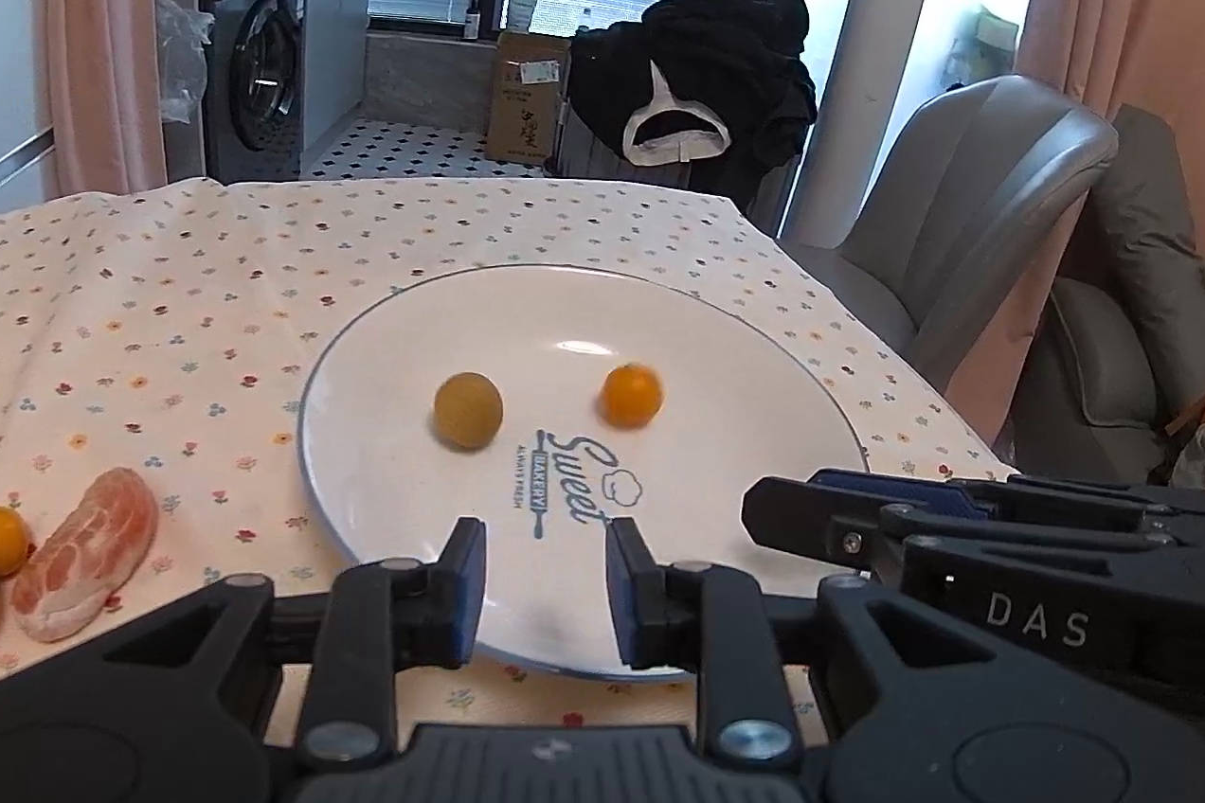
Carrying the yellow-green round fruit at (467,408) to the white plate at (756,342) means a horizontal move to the right in the frame.
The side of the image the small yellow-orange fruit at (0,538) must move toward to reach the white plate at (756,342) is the right.
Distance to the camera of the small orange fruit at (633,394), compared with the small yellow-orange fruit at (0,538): farther.
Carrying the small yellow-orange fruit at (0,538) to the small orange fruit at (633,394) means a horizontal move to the right in the frame.
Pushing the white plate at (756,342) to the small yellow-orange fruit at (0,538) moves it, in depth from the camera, closer
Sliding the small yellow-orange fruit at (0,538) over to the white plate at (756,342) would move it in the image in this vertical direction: up.
